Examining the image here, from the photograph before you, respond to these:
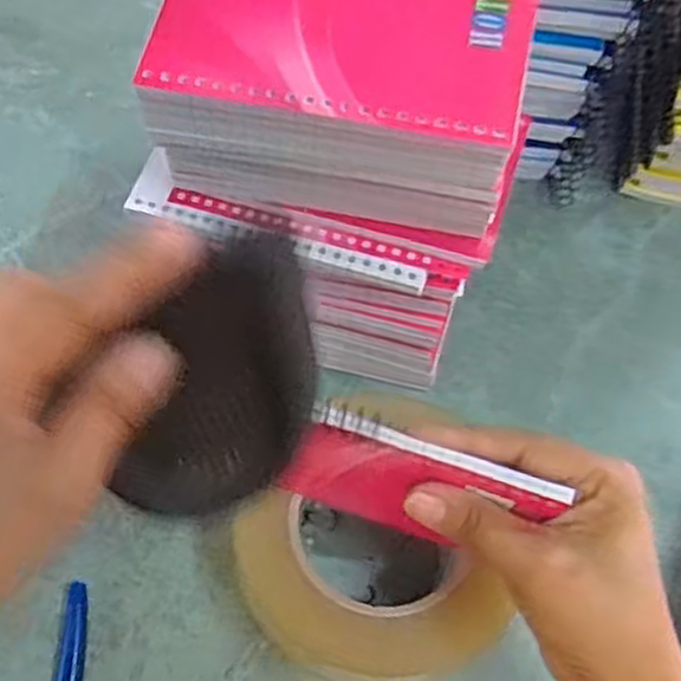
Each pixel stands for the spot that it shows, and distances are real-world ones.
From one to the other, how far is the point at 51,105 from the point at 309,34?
288 mm

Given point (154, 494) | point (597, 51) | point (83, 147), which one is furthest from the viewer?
point (83, 147)

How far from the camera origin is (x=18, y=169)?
1.682ft

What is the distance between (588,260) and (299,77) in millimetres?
269

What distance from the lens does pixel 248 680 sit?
379 millimetres

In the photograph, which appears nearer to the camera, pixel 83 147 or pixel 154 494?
pixel 154 494

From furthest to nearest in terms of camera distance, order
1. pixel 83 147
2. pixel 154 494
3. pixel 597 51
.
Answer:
pixel 83 147
pixel 597 51
pixel 154 494

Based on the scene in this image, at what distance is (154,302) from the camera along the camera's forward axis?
0.244m

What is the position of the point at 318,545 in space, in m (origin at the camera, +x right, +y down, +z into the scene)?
(-0.013, 0.107, 0.422)

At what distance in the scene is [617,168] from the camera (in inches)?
21.14

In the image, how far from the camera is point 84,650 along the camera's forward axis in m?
0.371

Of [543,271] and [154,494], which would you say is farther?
[543,271]

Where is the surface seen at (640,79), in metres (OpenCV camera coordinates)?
(0.147, -0.130, 0.487)

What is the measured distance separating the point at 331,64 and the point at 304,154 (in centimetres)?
3.1

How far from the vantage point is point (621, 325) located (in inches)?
19.81

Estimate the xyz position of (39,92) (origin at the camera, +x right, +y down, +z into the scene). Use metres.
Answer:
(-0.200, -0.161, 0.543)

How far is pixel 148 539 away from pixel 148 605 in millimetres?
34

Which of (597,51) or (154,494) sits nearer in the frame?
(154,494)

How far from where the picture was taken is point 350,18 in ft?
1.051

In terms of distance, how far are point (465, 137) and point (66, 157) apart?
1.004 feet

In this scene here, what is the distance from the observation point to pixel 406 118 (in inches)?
11.83

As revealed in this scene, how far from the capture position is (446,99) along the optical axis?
0.305m

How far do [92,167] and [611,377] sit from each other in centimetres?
32.7
